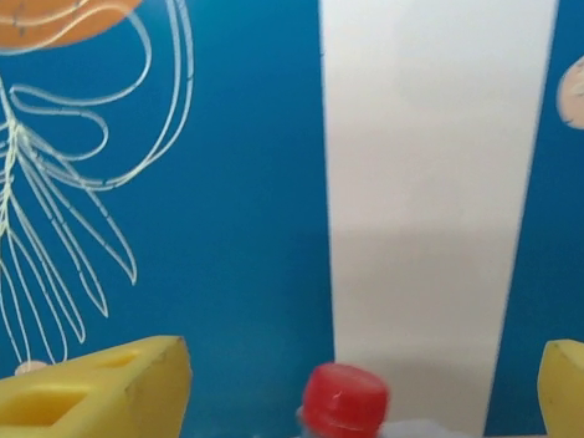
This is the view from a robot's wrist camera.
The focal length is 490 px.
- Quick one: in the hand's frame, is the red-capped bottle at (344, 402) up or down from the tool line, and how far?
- Down 6.6 centimeters.
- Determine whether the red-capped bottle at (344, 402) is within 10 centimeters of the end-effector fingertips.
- Yes.
